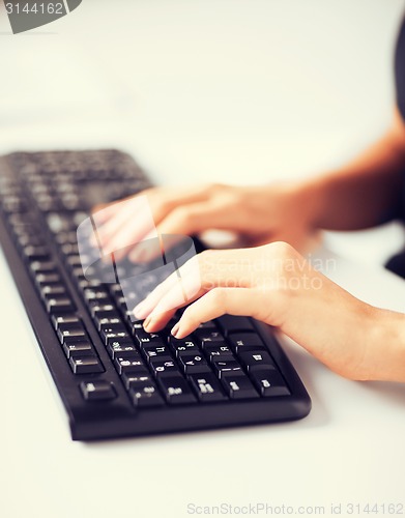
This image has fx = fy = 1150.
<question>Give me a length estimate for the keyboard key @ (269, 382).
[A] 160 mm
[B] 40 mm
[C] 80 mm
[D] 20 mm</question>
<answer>[D] 20 mm</answer>
